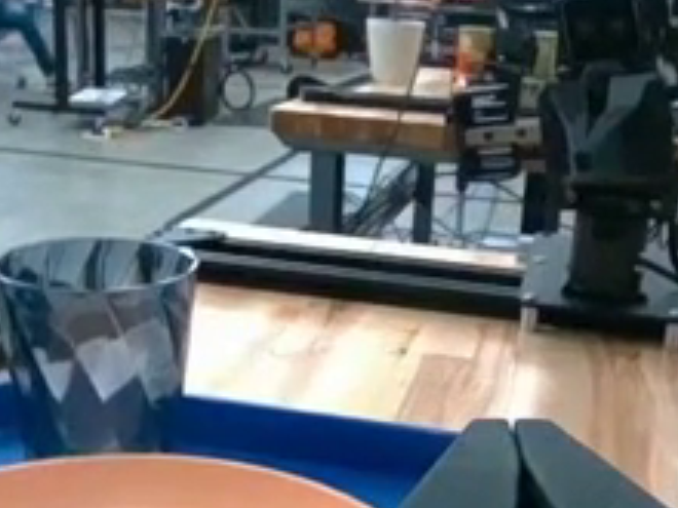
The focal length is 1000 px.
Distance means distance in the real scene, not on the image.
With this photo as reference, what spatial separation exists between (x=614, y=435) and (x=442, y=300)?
23.4cm

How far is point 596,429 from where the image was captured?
1.912 ft

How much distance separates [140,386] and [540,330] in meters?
0.383

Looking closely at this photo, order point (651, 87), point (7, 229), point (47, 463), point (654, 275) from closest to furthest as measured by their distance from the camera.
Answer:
point (47, 463) → point (651, 87) → point (654, 275) → point (7, 229)

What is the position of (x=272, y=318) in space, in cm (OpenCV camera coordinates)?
(-4.8, 4.9, 75.4)

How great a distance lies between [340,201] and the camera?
6.717 feet

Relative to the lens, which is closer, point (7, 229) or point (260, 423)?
point (260, 423)

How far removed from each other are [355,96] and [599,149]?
57.29 inches

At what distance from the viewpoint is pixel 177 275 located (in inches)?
17.96

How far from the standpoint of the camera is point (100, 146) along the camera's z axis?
5.313 meters

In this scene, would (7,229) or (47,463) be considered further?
(7,229)

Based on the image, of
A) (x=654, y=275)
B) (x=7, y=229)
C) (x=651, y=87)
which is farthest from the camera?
(x=7, y=229)

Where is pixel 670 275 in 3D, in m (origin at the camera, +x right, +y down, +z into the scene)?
(0.261, 0.017, 0.765)

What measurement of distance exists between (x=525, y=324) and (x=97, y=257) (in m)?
0.371

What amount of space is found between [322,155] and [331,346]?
129.1 cm

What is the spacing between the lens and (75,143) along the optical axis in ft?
17.541

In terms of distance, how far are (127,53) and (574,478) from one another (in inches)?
240.88

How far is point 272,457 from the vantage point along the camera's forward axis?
1.561 ft

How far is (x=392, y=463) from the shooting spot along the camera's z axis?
46.4 cm

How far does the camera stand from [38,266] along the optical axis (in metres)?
0.473

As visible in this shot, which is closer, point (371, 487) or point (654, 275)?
point (371, 487)

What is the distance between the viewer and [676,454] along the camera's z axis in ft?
1.815

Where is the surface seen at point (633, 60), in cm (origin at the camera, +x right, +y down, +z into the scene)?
(17.3, -11.3, 57.6)
